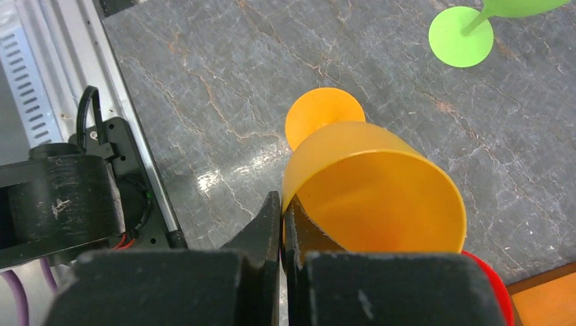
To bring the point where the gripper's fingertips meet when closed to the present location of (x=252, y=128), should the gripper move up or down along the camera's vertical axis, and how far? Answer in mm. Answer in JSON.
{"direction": "up", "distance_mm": 58}

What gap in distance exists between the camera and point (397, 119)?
1.105ft

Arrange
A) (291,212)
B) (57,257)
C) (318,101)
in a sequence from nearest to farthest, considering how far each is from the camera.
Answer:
(291,212), (57,257), (318,101)

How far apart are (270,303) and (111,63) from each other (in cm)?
39.1

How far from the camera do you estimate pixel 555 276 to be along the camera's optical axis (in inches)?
11.89

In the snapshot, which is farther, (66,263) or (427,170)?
(66,263)

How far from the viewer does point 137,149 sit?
1.120ft

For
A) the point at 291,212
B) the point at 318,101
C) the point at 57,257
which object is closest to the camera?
the point at 291,212

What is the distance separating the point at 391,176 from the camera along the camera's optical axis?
0.507ft

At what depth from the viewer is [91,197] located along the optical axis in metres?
0.213

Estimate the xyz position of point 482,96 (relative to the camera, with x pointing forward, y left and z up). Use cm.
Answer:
(33.6, -22.6, 7.8)

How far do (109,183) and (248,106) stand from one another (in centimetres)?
16.9

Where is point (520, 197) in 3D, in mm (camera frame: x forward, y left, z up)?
(325, -261, -38)

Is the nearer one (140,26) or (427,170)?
(427,170)

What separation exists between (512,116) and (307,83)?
0.238m

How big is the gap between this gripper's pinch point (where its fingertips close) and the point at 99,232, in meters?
0.152

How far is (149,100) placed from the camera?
34.8 centimetres

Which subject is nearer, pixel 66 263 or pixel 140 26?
pixel 66 263

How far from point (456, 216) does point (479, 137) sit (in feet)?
0.850

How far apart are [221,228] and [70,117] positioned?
8.79 inches

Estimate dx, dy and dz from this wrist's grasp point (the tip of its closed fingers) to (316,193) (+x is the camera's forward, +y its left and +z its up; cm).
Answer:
(1.8, -1.8, 0.0)

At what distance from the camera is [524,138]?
33.1cm

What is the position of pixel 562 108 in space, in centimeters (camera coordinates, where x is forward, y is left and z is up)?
(33.2, -31.4, 6.3)

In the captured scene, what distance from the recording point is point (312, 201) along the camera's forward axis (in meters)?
0.167

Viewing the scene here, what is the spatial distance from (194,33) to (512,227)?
429 mm

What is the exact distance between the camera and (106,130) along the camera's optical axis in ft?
1.107

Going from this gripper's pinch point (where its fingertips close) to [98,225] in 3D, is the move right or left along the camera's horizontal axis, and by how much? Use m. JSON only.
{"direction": "left", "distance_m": 0.136}
